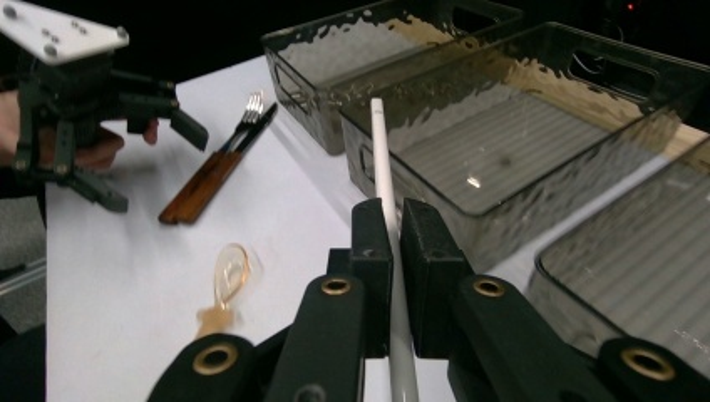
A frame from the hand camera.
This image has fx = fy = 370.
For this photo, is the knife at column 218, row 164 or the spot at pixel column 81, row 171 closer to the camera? Going with the spot at pixel column 81, row 171.
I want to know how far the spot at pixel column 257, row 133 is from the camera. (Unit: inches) Roughly 16.2 in from the viewpoint.
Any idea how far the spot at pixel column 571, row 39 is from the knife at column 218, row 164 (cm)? About 37.7 cm, straight-line.
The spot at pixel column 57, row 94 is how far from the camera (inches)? 10.9 in from the camera.
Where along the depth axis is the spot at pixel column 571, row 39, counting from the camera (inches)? That's 14.2 in.
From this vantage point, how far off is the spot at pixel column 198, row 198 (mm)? The spot at pixel column 198, row 198 sits about 334 mm away.
